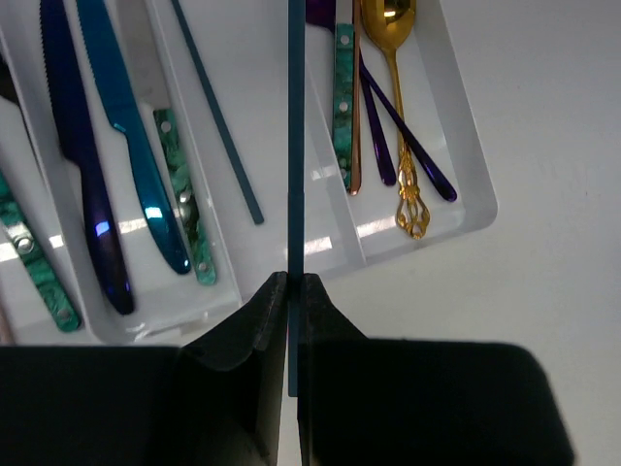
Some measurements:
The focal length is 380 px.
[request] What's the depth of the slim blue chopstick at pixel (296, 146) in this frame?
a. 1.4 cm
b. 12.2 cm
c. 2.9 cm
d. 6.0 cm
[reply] b
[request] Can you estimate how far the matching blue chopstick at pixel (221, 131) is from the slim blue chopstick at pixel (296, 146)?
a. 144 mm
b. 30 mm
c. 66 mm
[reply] a
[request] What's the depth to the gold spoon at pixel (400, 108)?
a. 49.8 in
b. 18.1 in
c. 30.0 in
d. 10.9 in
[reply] d
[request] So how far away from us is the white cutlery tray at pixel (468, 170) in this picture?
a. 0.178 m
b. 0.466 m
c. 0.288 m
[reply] c
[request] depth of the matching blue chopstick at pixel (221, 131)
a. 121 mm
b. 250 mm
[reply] b
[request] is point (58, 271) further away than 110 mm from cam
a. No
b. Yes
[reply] b
